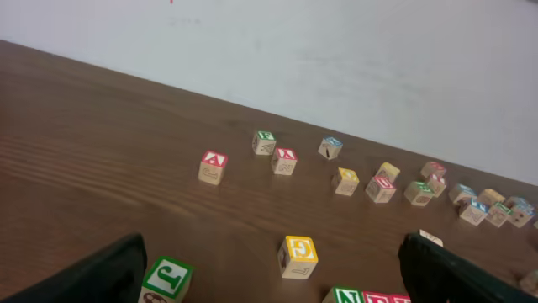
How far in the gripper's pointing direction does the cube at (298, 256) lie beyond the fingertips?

Close to 128 millimetres.

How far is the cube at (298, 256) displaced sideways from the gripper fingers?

Best guess: 28 millimetres right.

